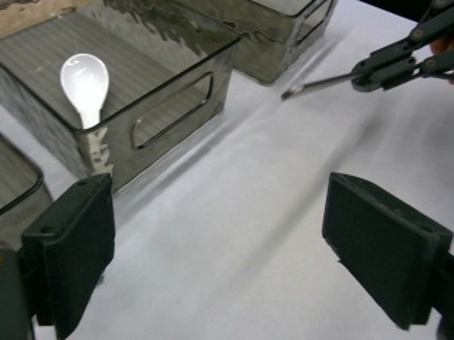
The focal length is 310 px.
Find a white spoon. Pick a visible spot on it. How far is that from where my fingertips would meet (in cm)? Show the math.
Where the fingertips would meet: at (222, 190), depth ~ 11.4 cm
White spoon: at (84, 72), depth ~ 28.6 cm
Ahead = object depth - fingertip depth = 28.6 - 11.4 = 17.2 cm
Right of the fingertips ~ -11.3 cm
Down from the fingertips ~ -9.8 cm
Total distance = sqrt(ahead**2 + right**2 + down**2) = sqrt(17.2**2 + (-11.3)**2 + (-9.8)**2) = 22.8 cm
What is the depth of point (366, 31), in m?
0.412
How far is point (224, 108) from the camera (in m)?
0.303
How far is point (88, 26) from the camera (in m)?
0.366
